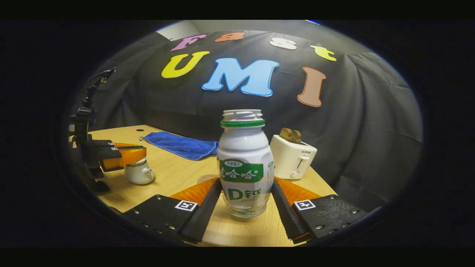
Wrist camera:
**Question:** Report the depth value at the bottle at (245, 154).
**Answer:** 9.6 centimeters

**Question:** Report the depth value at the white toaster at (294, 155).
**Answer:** 30.6 centimeters

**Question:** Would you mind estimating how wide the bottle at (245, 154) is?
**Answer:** 5.5 centimeters

